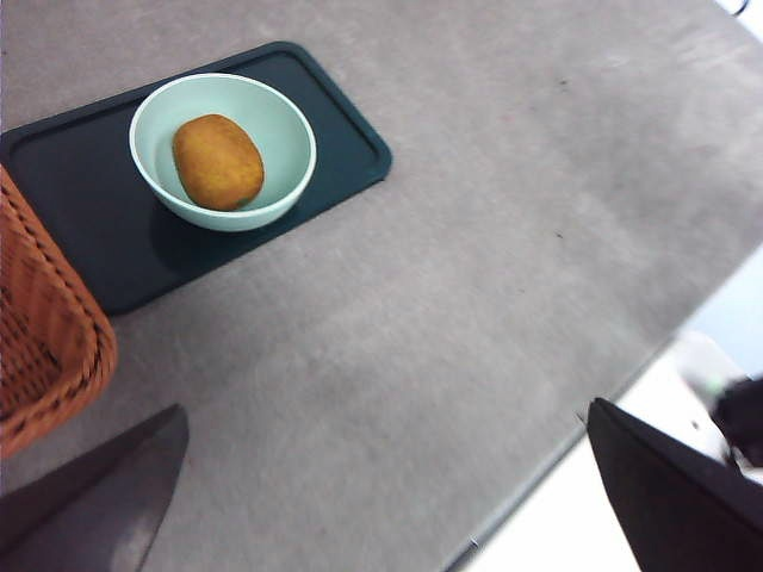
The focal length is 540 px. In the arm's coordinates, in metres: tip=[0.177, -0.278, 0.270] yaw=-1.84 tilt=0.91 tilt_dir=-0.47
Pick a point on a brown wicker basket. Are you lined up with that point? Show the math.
Brown wicker basket: pixel (56, 334)
Where the gripper would land, going straight down: (296, 533)
Gap right in the image ~ -0.148 m
Gap up in the image ~ 0.098 m
Image right, in the arm's axes = (cos(yaw), sin(yaw)) = (cos(-1.84), sin(-1.84)) = (-0.266, -0.964)
Image up, in the arm's axes = (-sin(yaw), cos(yaw)) = (0.964, -0.266)
Move = gap right * image right + gap up * image up = -0.148 * (-0.266, -0.964) + 0.098 * (0.964, -0.266) = (0.134, 0.117) m
New position = tip + move = (0.177, -0.278) + (0.134, 0.117) = (0.311, -0.161) m
Distance to move = sqrt(0.134**2 + 0.117**2) = 0.178 m
Lined up (within 0.02 m)? 0.178 >= 0.02, so no
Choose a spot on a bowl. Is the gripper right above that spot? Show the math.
Bowl: pixel (264, 112)
Where the gripper would land, going straight down: (296, 533)
Gap right in the image ~ -0.053 m
Gap up in the image ~ 0.285 m
Image right, in the arm's axes = (cos(yaw), sin(yaw)) = (cos(-1.84), sin(-1.84)) = (-0.266, -0.964)
Image up, in the arm's axes = (-sin(yaw), cos(yaw)) = (0.964, -0.266)
Move = gap right * image right + gap up * image up = -0.053 * (-0.266, -0.964) + 0.285 * (0.964, -0.266) = (0.289, -0.025) m
New position = tip + move = (0.177, -0.278) + (0.289, -0.025) = (0.466, -0.303) m
Distance to move = sqrt(0.289**2 + (-0.025)**2) = 0.290 m
Lined up (within 0.02 m)? 0.290 >= 0.02, so no
